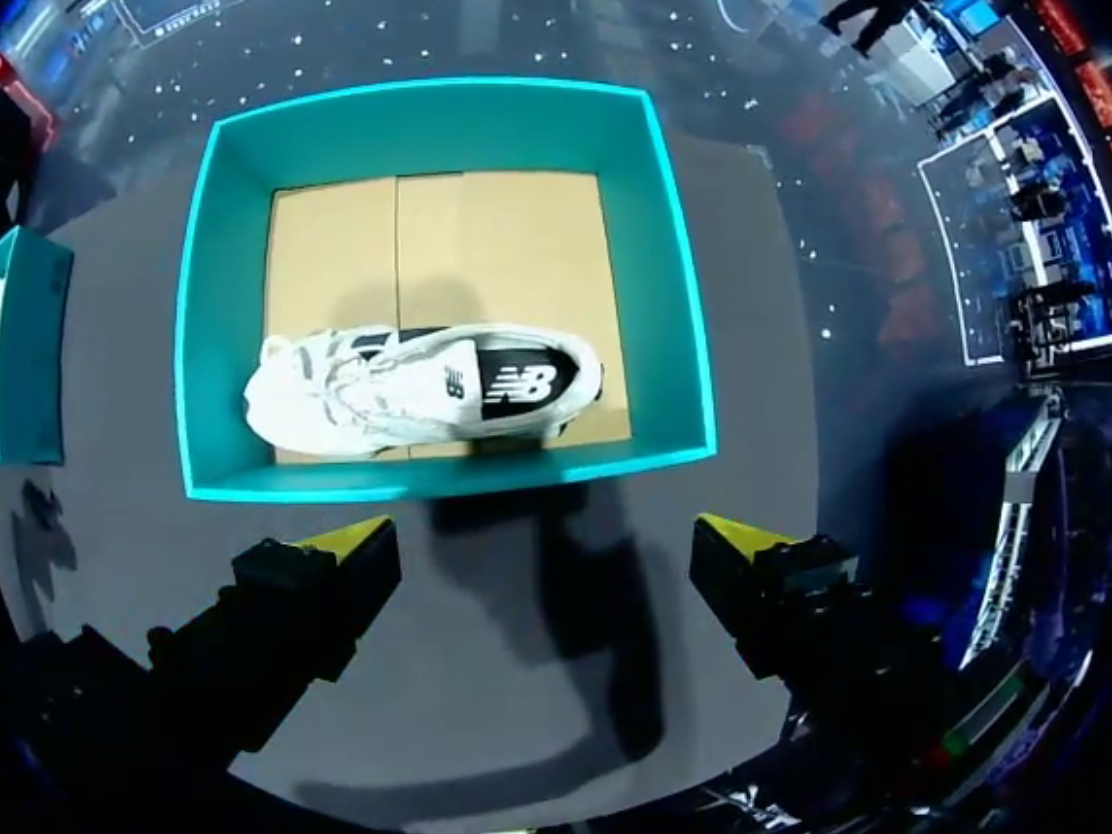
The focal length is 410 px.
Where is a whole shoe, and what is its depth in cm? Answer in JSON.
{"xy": [420, 385], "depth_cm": 26.7}
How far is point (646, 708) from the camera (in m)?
0.377
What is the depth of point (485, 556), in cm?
36.3
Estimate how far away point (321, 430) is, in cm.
27.7
